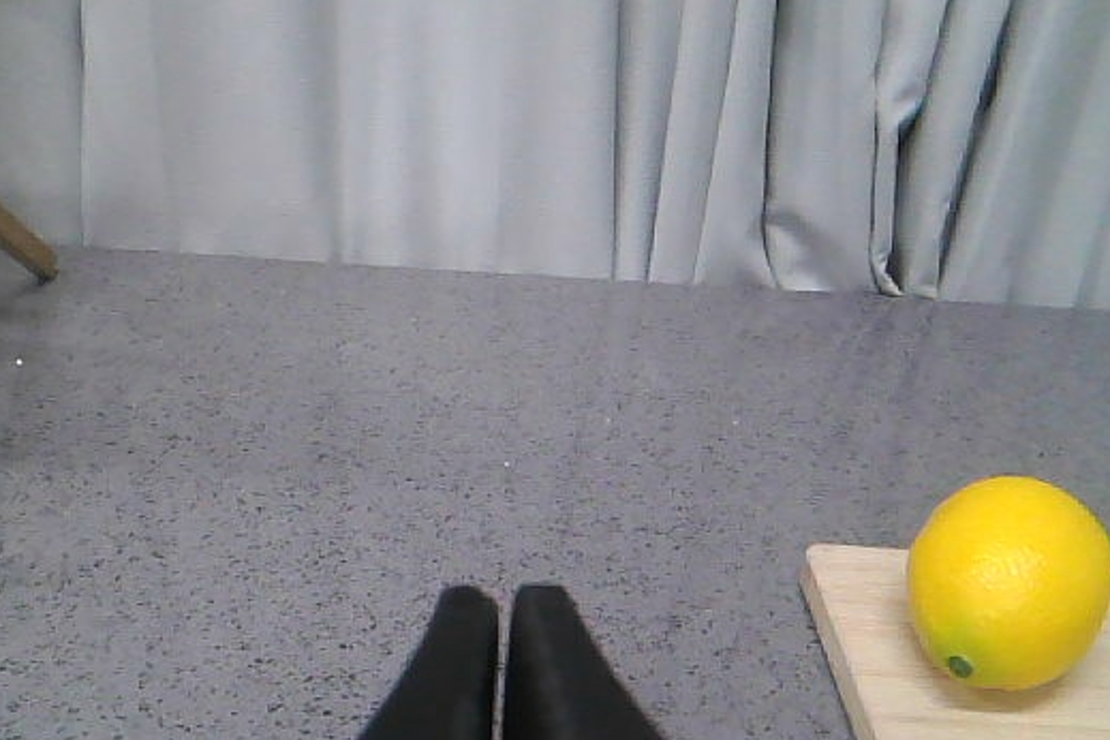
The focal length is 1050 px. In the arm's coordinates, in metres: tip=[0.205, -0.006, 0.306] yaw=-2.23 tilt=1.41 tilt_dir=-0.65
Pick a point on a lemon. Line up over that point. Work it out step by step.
Lemon: at (1010, 559)
Going straight down, the gripper lands: below the image
Error right in the image ≈ 0.175 m
Error up in the image ≈ 0.192 m
Image right, in the arm's axes = (cos(yaw), sin(yaw)) = (cos(-2.23), sin(-2.23)) = (-0.612, -0.790)
Image up, in the arm's axes = (-sin(yaw), cos(yaw)) = (0.790, -0.612)
Move = error right * image right + error up * image up = 0.175 * (-0.612, -0.790) + 0.192 * (0.790, -0.612) = (0.045, -0.256) m
Target = tip + move = (0.205, -0.006) + (0.045, -0.256) = (0.250, -0.262) m
Distance to move = sqrt(0.045^2 + (-0.256)^2) = 0.260 m
Already lined up (within 0.02 m)? 0.260 >= 0.02, so no
